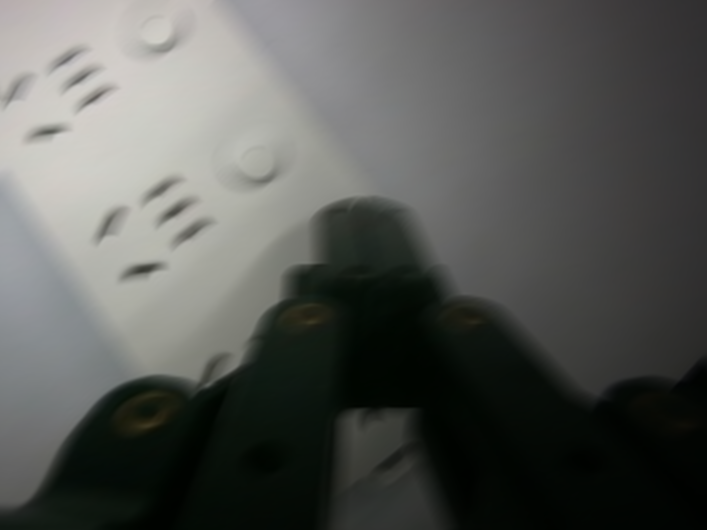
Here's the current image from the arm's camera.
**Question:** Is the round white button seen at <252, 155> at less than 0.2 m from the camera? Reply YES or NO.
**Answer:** YES.

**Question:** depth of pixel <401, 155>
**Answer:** ~0.147 m.

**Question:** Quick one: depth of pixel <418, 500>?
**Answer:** ~0.132 m.

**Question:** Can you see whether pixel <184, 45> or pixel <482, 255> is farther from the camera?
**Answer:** Pixel <482, 255>.

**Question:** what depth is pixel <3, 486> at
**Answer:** ~0.128 m.

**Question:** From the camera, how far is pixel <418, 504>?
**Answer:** ~0.131 m.

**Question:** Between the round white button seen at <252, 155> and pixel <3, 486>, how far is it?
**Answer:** ~0.117 m.

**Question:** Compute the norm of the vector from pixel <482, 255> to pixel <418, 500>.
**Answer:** ~0.071 m.

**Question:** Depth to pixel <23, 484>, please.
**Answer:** ~0.129 m.

